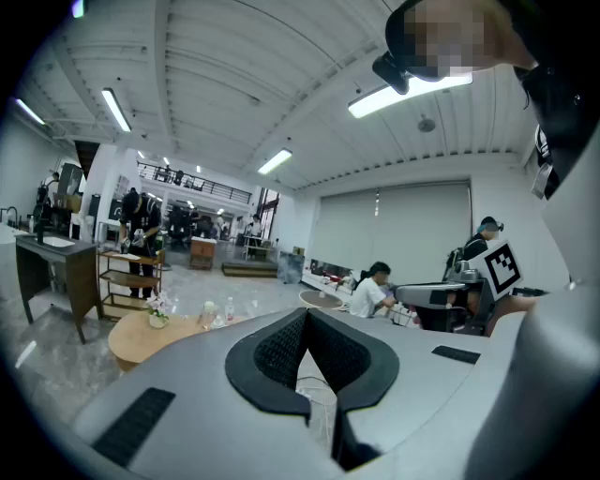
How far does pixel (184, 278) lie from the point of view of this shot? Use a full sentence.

The depth of pixel (184, 278) is 225.0 centimeters.

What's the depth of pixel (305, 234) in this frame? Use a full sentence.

The distance between the lens and pixel (305, 234) is 408.3 centimeters.

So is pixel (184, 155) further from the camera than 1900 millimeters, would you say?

yes

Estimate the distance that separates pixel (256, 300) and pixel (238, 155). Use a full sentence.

The Euclidean distance from pixel (256, 300) to pixel (238, 155) measures 312.1 centimeters.

